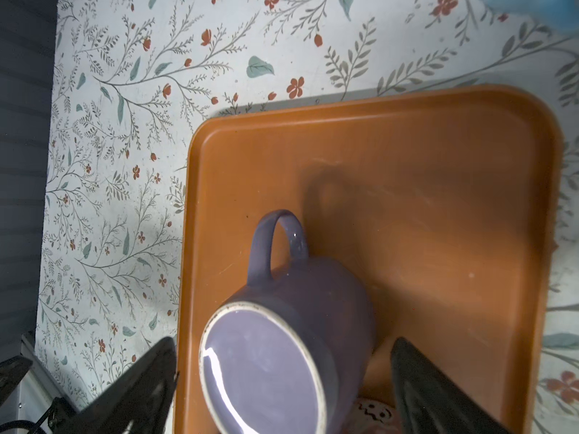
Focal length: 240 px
Measured from the camera, is the spot at pixel (x=231, y=192) farther than the spot at pixel (x=537, y=67)?
Yes.
